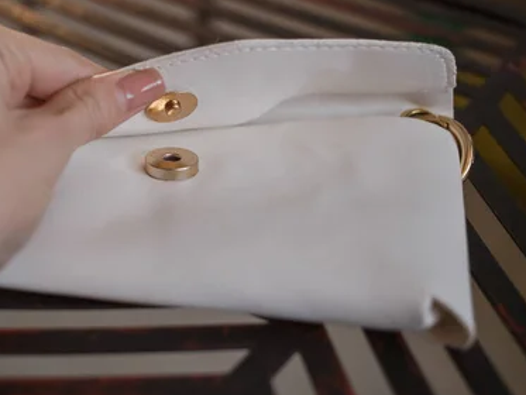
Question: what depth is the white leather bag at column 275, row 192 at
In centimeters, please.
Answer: I'd estimate 49.9 centimeters.

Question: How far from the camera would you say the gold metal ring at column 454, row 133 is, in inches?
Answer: Maybe 21.0 inches.

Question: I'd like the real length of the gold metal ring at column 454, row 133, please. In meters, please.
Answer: 0.028 meters or so.

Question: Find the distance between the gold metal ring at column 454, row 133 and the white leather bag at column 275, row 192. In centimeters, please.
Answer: The distance is about 8.0 centimeters.

